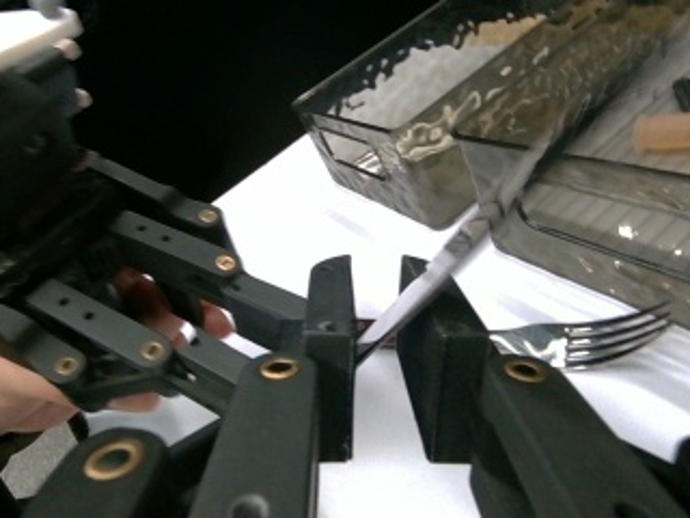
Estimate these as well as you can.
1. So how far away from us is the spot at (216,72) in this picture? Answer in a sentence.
The camera sees the spot at (216,72) at a depth of 89.1 cm.
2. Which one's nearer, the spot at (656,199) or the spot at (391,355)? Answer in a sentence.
Of the spot at (391,355) and the spot at (656,199), the one nearer the lens is the spot at (656,199).
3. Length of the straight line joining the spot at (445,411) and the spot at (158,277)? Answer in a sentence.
The estimated distance from the spot at (158,277) to the spot at (445,411) is 12.0 cm.
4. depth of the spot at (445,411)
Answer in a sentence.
The distance from the camera to the spot at (445,411) is 7.7 cm.
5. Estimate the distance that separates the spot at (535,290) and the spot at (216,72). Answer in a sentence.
Between the spot at (535,290) and the spot at (216,72), the distance is 82.9 cm.
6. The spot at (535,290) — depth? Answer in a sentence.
The spot at (535,290) has a depth from the camera of 23.5 cm.
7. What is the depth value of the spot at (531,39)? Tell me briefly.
The spot at (531,39) is at a depth of 28.2 cm.
